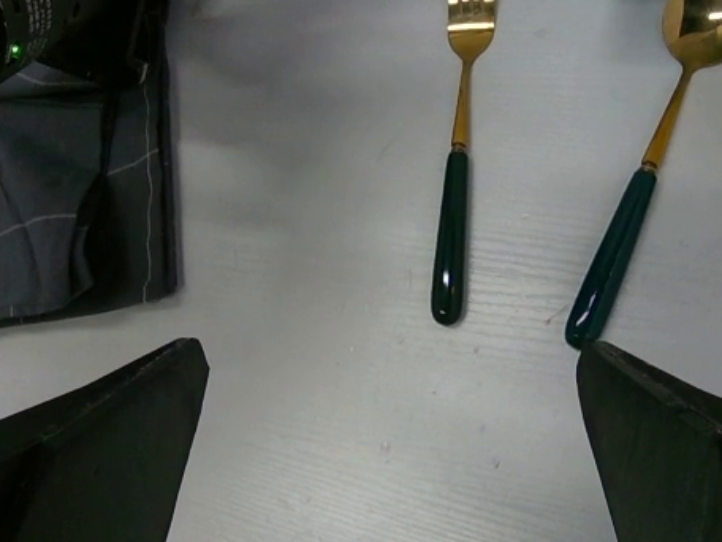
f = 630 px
Q1. For this image, determine the depth of pixel x=425, y=286. Roughly is fine.
A1. 30 cm.

Q2. How far does pixel x=10, y=113 sit from pixel x=159, y=487? Roughly is fine.
A2. 34 cm.

Q3. What's the depth of pixel x=349, y=349 in this frame? Roughly is fine.
A3. 31 cm.

Q4. Distance of pixel x=618, y=206 from the lens? Roughly is fine.
A4. 27 cm.

Q5. Depth check: which is nearer the camera, pixel x=159, y=487 or pixel x=10, y=113?
A5. Pixel x=159, y=487.

Q6. camera to pixel x=56, y=286 distance pls
Roughly is fine.
A6. 34 cm.

Q7. From where this photo was taken, how far away is pixel x=162, y=103? Roughly is fine.
A7. 37 cm.

